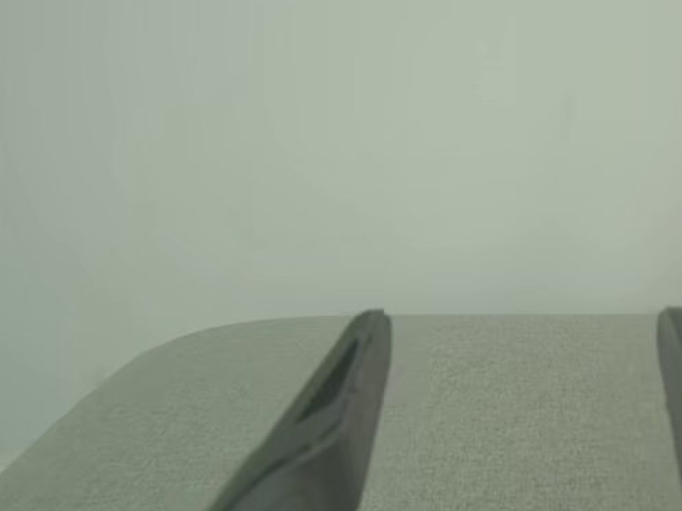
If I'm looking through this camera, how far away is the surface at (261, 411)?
41.6 centimetres
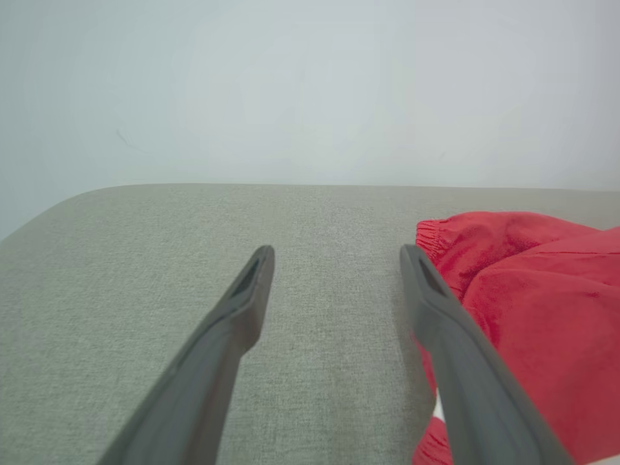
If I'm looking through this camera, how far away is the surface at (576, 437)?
14.0 centimetres
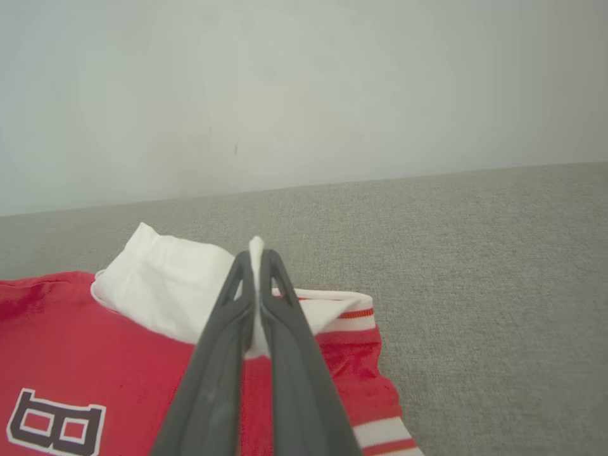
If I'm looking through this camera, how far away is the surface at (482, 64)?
40.6 centimetres
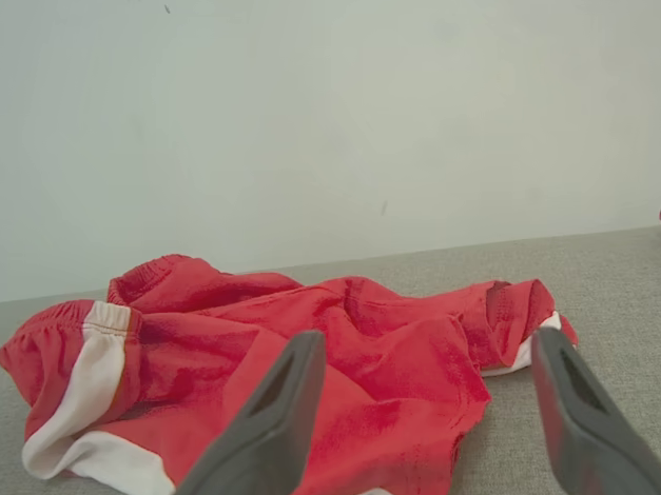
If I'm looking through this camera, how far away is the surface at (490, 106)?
57.0 centimetres
